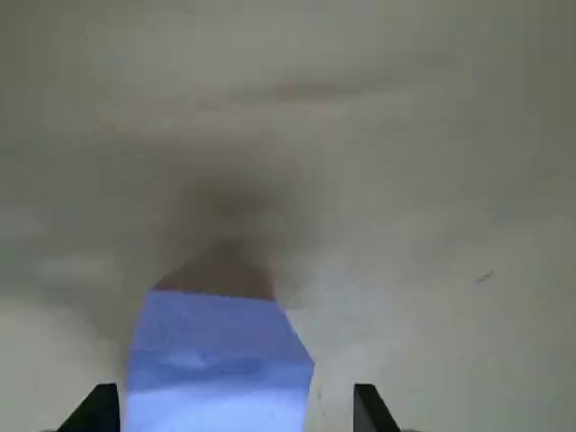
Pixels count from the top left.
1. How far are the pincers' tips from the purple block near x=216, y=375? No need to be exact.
Close to 4 cm.
